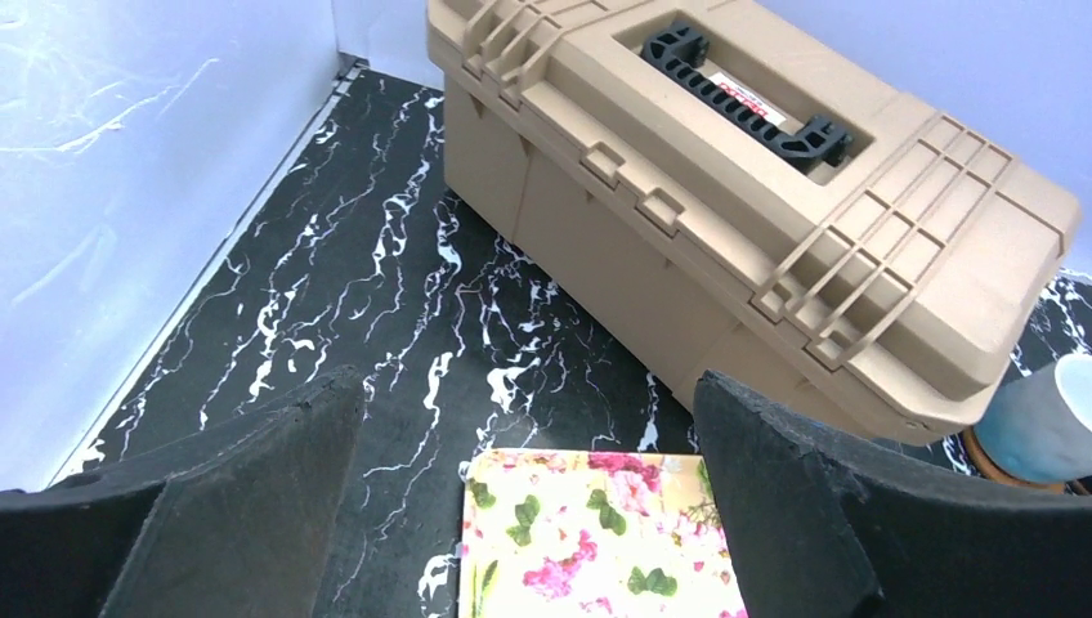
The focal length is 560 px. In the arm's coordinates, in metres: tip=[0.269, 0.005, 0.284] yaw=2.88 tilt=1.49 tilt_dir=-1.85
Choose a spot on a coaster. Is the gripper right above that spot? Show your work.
Coaster: pixel (593, 533)
Going straight down, the gripper lands at: (452, 573)
Error right in the image ≈ 0.096 m
Error up in the image ≈ 0.029 m
Image right, in the arm's axes = (cos(yaw), sin(yaw)) = (cos(2.88), sin(2.88)) = (-0.966, 0.259)
Image up, in the arm's axes = (-sin(yaw), cos(yaw)) = (-0.259, -0.966)
Move = error right · image right + error up · image up = 0.096 · (-0.966, 0.259) + 0.029 · (-0.259, -0.966) = (-0.100, -0.003) m
New position = tip + move = (0.269, 0.005) + (-0.100, -0.003) = (0.169, 0.002) m
Length of the move = √((-0.100)² + (-0.003)²) = 0.100 m
Lined up (within 0.02 m)? 0.100 ≥ 0.02, so no
